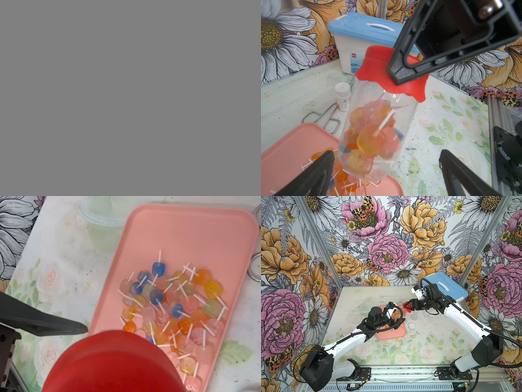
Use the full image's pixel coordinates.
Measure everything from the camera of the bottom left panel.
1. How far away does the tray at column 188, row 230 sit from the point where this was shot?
Around 35.6cm.
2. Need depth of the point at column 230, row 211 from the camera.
Around 32.0cm.
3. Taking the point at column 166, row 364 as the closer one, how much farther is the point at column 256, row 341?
Around 19.7cm.
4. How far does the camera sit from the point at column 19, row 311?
Around 16.6cm.
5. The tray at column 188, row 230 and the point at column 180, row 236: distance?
Around 1.6cm.
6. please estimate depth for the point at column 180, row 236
Around 36.1cm.
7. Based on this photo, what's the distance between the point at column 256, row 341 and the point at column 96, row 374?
Around 26.9cm.
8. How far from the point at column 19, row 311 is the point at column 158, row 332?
Around 22.6cm.
